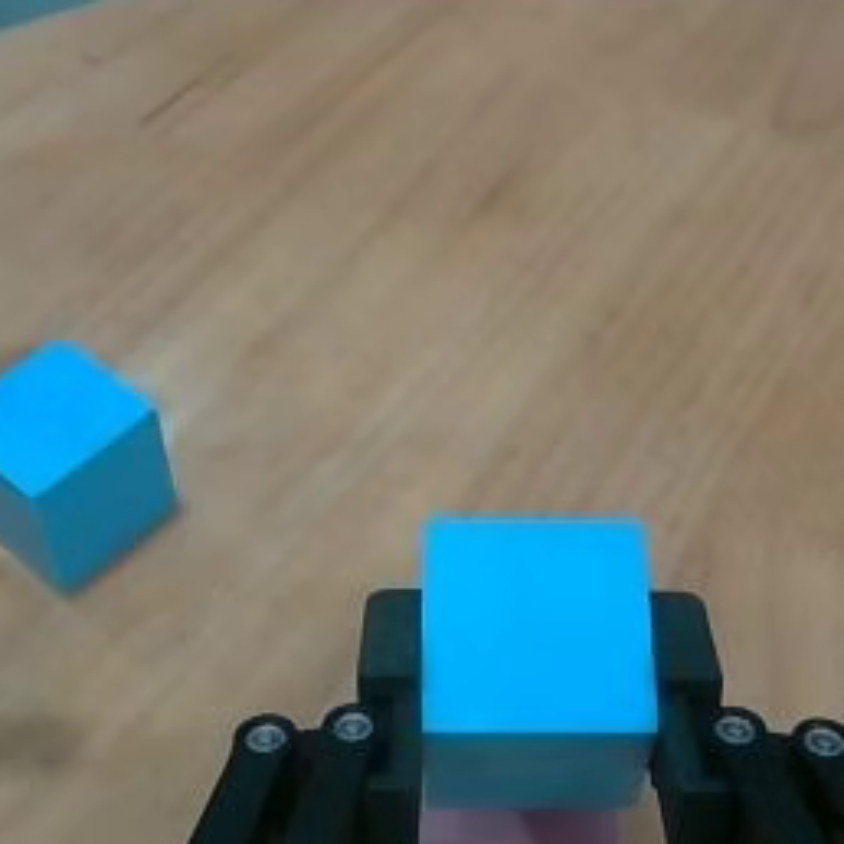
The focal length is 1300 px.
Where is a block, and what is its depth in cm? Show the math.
Pixel: (60, 443)
Opposite edges: (1, 378), (129, 548)
Span in pixels = √((129 − 1)² + (548 − 378)²) = 213 px
Real span ≈ 4.2 cm
Depth = focal length × real span / span in pixels = 1300 × 4.2 / 213 = 25.6 cm
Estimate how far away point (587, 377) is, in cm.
29.7
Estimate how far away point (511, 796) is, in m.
0.161
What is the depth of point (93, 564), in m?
0.253
